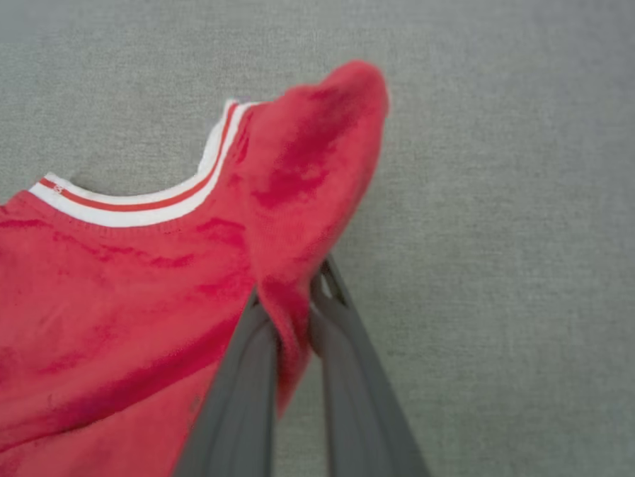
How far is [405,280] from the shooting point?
17.0cm

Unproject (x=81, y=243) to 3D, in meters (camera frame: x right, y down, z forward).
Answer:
(-0.118, 0.002, 0.164)

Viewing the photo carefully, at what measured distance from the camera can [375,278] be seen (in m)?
0.17

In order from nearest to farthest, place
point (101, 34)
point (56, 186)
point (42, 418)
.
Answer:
1. point (42, 418)
2. point (56, 186)
3. point (101, 34)

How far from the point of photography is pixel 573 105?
7.81 inches

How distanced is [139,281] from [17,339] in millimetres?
62

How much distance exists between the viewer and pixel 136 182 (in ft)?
0.60

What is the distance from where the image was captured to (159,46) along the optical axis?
0.699 ft

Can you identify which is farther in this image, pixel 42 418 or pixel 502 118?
pixel 502 118

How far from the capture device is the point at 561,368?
0.534ft

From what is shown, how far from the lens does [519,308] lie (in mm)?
169

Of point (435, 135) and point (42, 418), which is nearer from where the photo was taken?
point (42, 418)

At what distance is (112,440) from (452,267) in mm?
170

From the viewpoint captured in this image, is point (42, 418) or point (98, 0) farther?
point (98, 0)

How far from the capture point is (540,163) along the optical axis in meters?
0.19

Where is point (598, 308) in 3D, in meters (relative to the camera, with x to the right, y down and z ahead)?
(0.133, 0.033, 0.169)

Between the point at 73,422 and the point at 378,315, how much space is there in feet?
0.47

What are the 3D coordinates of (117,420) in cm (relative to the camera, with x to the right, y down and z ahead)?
(-8.4, 7.7, 14.0)

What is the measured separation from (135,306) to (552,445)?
19.7cm

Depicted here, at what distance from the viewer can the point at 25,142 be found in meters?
0.19

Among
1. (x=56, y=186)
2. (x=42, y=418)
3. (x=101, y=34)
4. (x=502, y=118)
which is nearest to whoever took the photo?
(x=42, y=418)

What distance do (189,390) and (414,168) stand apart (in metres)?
0.15

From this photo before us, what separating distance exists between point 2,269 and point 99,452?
105 mm
